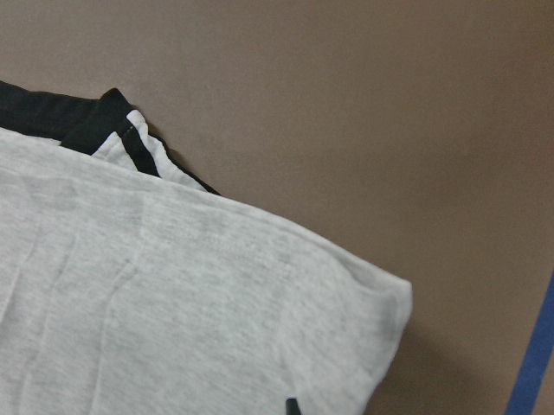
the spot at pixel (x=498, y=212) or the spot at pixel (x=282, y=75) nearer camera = The spot at pixel (x=498, y=212)
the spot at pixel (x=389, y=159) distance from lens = 20.3 centimetres
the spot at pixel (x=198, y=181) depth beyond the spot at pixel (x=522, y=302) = 3.5 centimetres
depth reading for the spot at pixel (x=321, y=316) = 17.0 centimetres
